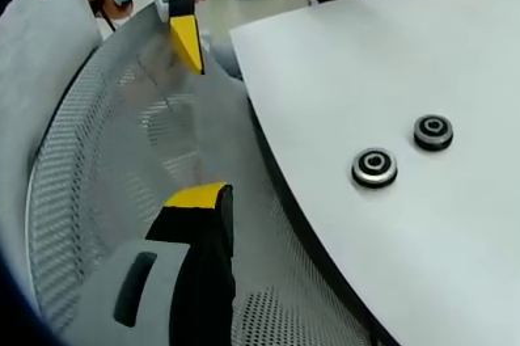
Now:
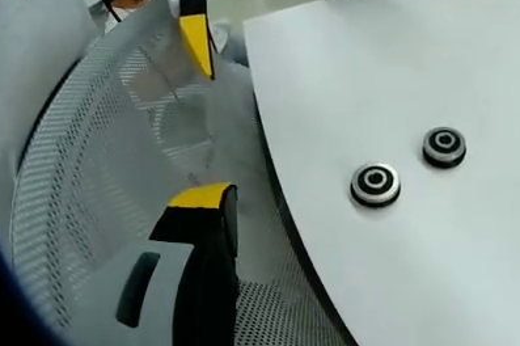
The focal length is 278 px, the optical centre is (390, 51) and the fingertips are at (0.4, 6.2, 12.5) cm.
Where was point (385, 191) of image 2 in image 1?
[383, 172]
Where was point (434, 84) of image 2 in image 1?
[418, 79]
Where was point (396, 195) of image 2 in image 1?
[393, 176]
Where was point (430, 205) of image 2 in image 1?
[425, 184]
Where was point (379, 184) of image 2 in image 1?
[378, 166]
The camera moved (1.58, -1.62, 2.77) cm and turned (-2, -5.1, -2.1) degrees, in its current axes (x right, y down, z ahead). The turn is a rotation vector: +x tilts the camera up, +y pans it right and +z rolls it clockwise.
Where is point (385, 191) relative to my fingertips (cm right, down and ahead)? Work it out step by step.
Same point in image 1: (383, 172)
Lens distortion: too large to triangulate
Depth: about 21.2 cm
Right of the camera: about -0.4 cm
Down from the camera: about 11.6 cm
From the fingertips = (right, down, depth) - fingertips = (-0.4, 11.6, 21.2) - (0.4, 6.2, 12.5) = (-0.8, 5.4, 8.7) cm
Would closing now pinch that exact spot? no
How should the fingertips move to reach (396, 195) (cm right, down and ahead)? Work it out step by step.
Same point in image 1: (393, 176)
Lens distortion: too large to triangulate
Depth: about 21.7 cm
Right of the camera: about 0.5 cm
Down from the camera: about 12.4 cm
From the fingertips = (right, down, depth) - fingertips = (0.5, 12.4, 21.7) - (0.4, 6.2, 12.5) = (0.1, 6.2, 9.2) cm
Would closing now pinch that exact spot? no
